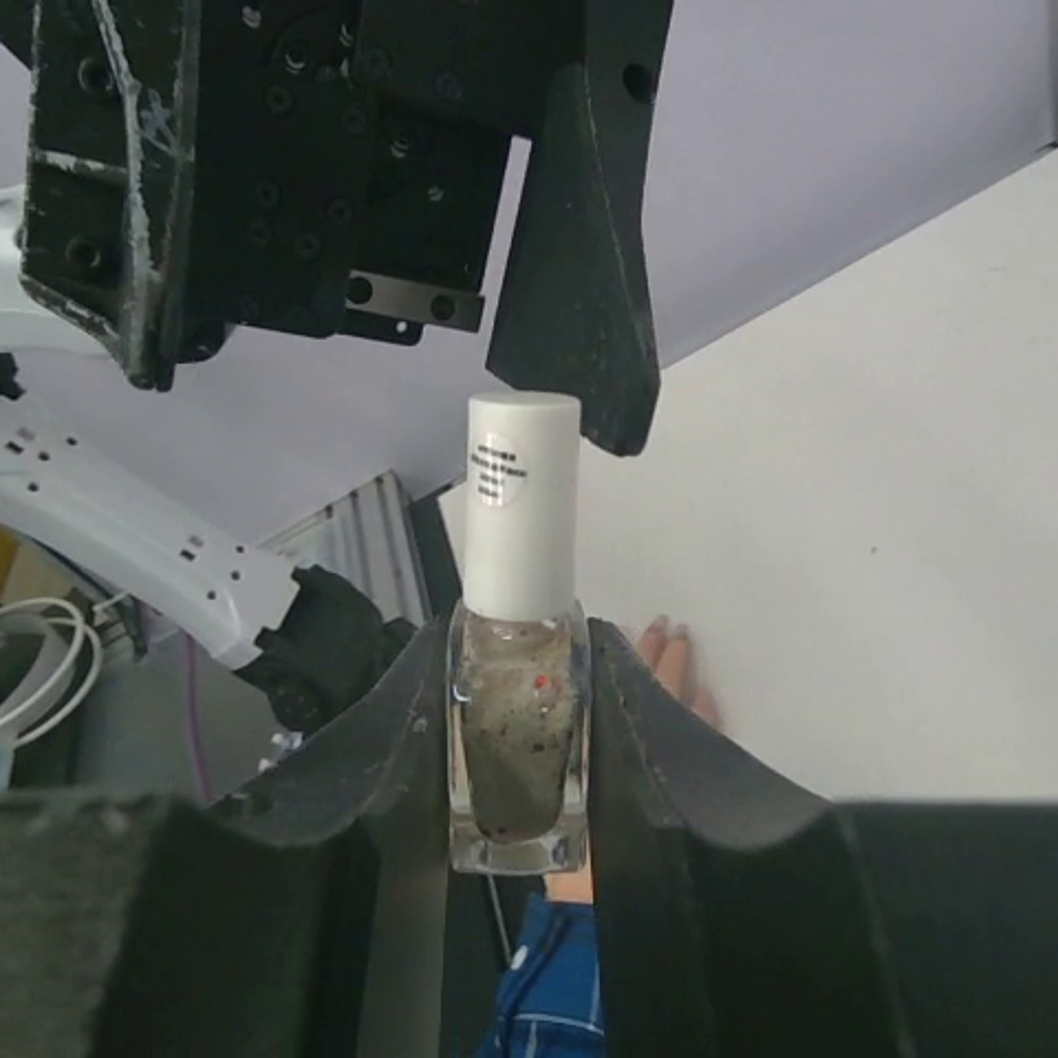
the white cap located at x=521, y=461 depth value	0.116 metres
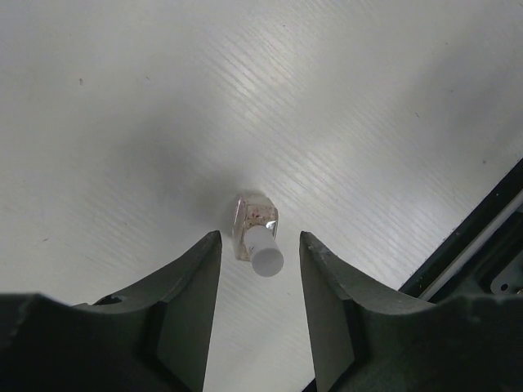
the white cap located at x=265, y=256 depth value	0.155 metres
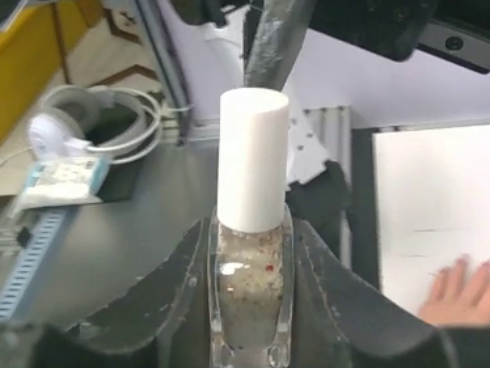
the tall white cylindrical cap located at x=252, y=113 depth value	0.107 metres
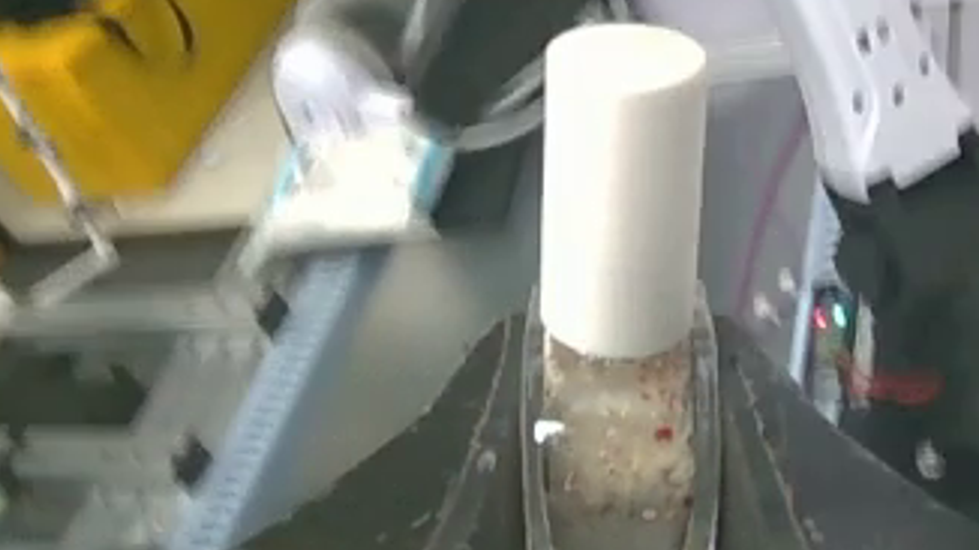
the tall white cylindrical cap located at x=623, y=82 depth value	0.106 metres
